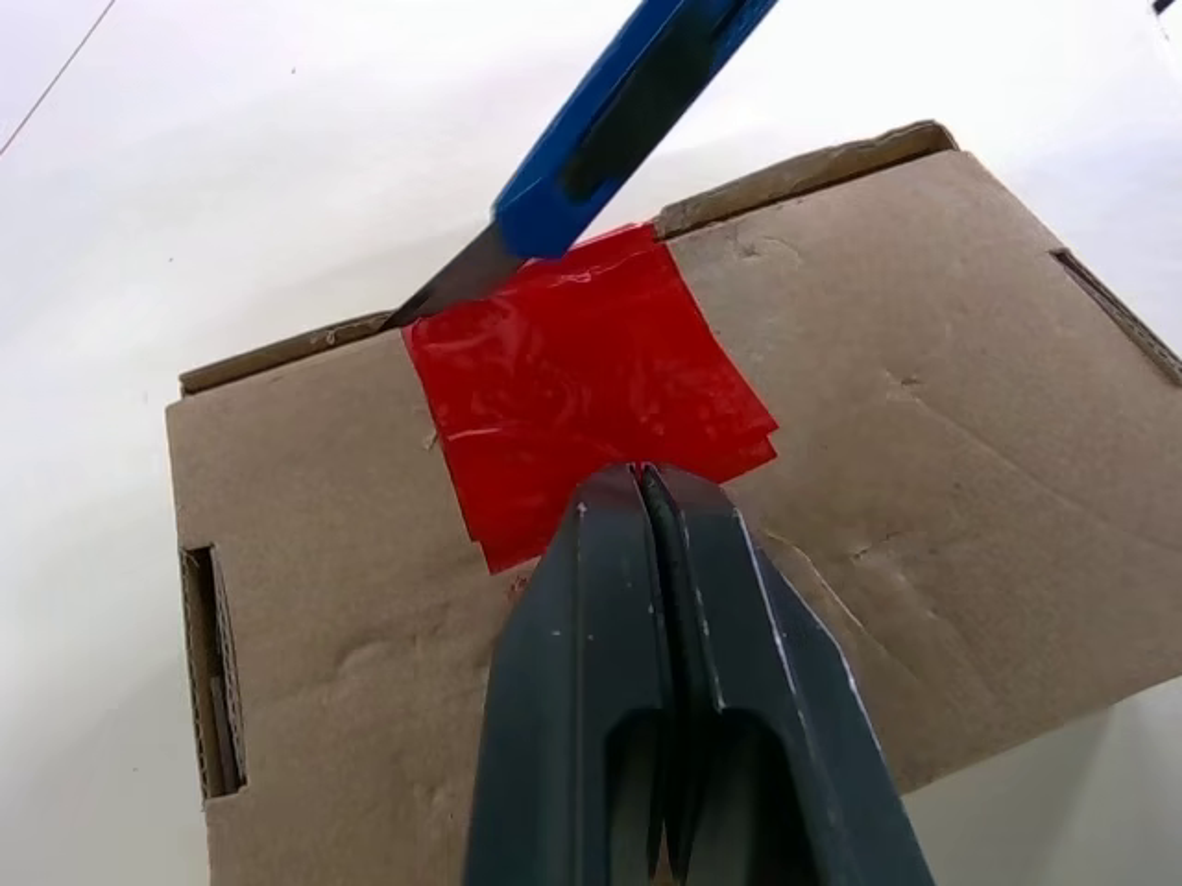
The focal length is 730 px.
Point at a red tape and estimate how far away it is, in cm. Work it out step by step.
Pixel: (588, 368)
Edge pixels: (442, 446), (713, 338)
Size in the image = sqrt((713 - 442)^2 + (446 - 338)^2) = 292 px
Actual size ≈ 4.7 cm
Distance = focal length * actual size / size in the image = 730 * 4.7 / 292 = 11.8 cm
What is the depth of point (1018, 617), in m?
0.093
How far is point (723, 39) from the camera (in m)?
0.101
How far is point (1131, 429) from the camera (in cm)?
10.7
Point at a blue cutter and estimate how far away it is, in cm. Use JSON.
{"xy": [675, 45], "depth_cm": 9.9}
